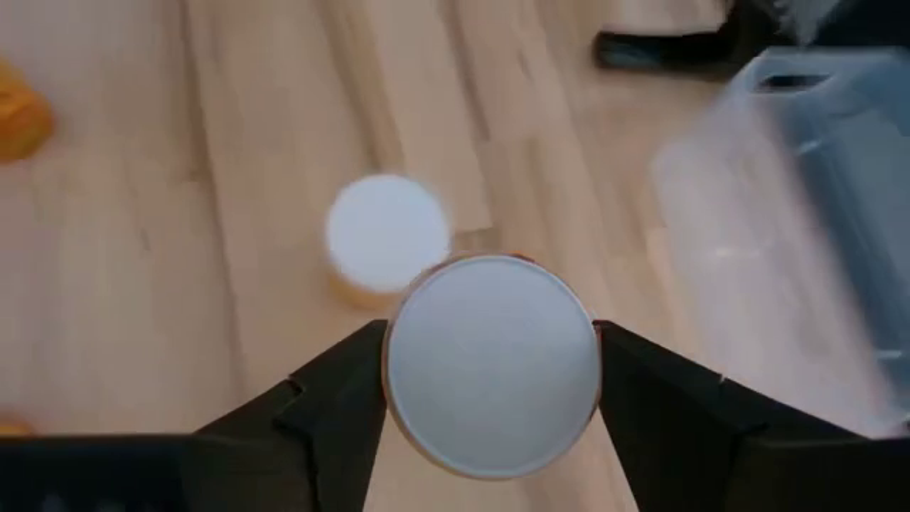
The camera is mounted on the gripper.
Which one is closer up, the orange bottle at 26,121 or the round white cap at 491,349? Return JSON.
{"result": "round white cap"}
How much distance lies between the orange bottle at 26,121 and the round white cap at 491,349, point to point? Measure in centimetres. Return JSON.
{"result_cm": 22}
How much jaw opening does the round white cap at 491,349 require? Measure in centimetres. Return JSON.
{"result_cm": 4}
